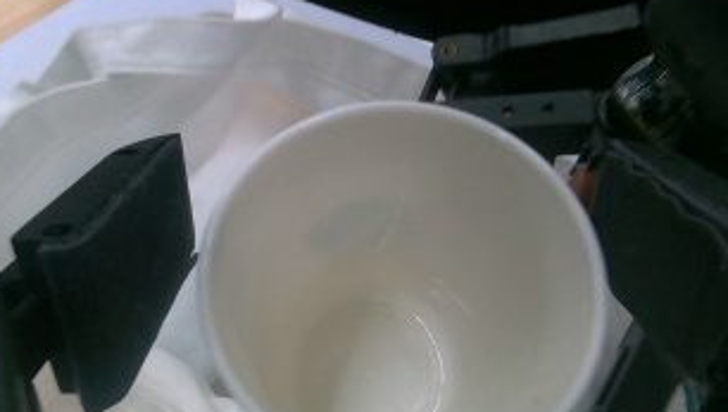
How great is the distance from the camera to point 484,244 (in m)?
0.125

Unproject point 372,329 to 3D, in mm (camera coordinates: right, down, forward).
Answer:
(2, 35, 144)

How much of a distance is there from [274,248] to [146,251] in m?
0.041

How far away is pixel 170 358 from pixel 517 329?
130 millimetres

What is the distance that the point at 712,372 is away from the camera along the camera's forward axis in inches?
2.82

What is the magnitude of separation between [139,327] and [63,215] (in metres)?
0.022

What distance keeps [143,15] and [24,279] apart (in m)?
0.411

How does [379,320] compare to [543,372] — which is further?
[379,320]

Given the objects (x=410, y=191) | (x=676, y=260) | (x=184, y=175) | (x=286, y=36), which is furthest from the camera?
(x=286, y=36)

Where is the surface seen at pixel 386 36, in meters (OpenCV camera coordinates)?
(0.018, -0.139, 0.427)

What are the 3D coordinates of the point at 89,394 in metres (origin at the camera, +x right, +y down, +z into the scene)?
(-0.041, 0.028, 0.076)

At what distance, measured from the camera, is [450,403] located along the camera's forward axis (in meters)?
0.130

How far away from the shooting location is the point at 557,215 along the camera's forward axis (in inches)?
3.99

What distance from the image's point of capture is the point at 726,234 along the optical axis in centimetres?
7.0

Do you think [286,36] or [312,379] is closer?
[312,379]

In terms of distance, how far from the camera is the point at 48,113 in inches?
8.30

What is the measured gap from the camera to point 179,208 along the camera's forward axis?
0.097 meters

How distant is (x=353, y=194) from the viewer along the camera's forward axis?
0.127 meters

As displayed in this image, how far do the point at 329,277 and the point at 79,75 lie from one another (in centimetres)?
18.2

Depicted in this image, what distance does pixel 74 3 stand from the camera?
16.57 inches

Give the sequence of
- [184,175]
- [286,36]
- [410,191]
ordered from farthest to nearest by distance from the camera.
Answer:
[286,36] → [410,191] → [184,175]

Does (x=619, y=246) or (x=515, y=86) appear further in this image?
(x=515, y=86)

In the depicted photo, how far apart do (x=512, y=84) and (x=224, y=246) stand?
0.091 meters
